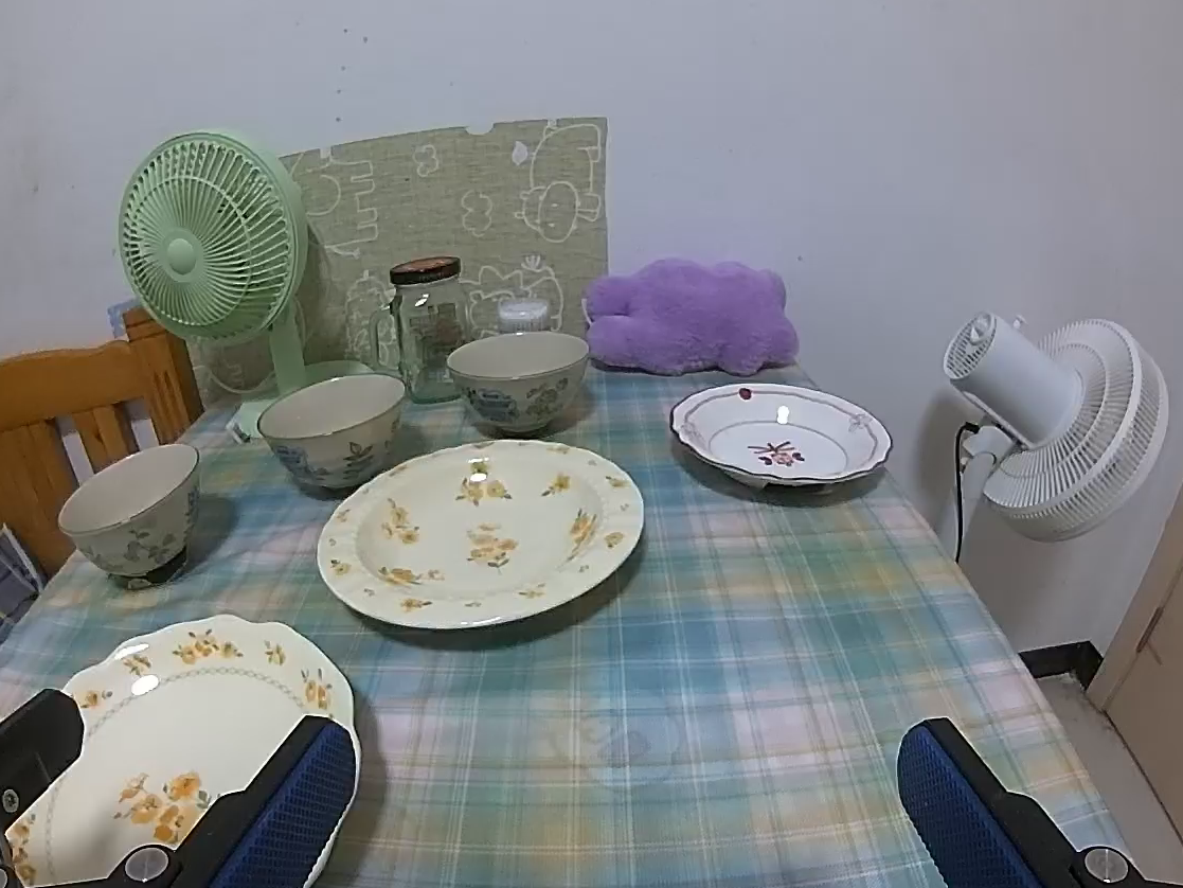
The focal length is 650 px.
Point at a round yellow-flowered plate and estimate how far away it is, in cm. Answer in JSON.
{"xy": [479, 532], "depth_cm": 42.7}
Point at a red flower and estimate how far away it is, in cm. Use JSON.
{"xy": [781, 450], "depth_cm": 52.1}
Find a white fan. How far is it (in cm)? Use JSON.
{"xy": [1056, 426], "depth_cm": 61.1}
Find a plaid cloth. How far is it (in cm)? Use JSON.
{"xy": [685, 659], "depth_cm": 33.7}
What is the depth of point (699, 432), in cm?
52.1
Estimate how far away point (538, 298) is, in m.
0.710
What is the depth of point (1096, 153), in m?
0.604
